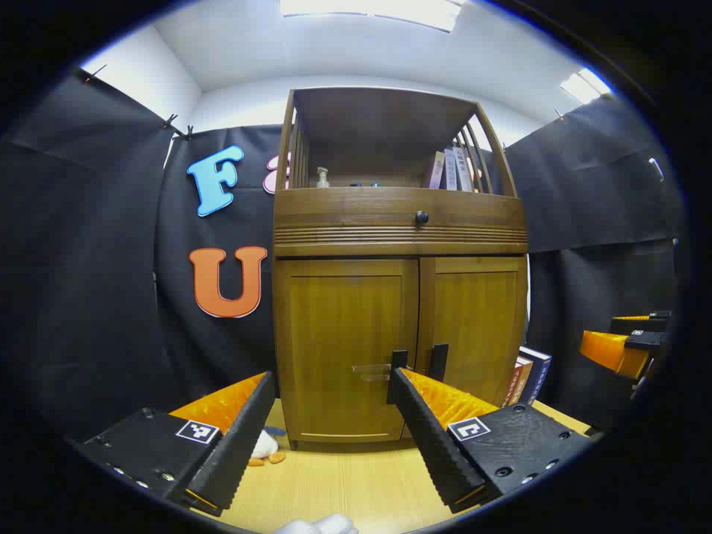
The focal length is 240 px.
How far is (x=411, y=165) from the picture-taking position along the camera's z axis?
77.7 centimetres

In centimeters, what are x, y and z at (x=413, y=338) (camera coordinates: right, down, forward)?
(10.7, 14.7, 40.7)

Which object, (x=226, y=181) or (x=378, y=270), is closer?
(x=378, y=270)

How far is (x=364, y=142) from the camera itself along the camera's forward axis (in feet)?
2.318

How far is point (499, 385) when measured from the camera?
1.381 ft

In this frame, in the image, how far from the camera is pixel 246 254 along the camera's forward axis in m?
0.764

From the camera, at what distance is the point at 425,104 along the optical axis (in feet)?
1.624

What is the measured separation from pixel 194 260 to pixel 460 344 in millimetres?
863

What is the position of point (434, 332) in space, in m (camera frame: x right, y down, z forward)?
(0.149, 0.137, 0.410)

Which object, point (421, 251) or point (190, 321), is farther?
point (190, 321)

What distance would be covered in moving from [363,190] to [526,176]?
3.289 feet

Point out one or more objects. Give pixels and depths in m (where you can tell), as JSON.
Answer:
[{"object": "wooden shoe cabinet", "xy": [399, 222], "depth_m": 0.401}, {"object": "light wooden tabletop", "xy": [340, 482]}]

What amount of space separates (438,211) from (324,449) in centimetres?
68.0

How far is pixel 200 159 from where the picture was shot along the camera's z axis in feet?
2.384

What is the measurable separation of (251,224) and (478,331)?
2.575ft

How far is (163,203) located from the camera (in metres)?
0.654

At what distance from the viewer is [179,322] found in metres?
0.675

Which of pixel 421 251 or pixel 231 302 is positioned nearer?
pixel 421 251
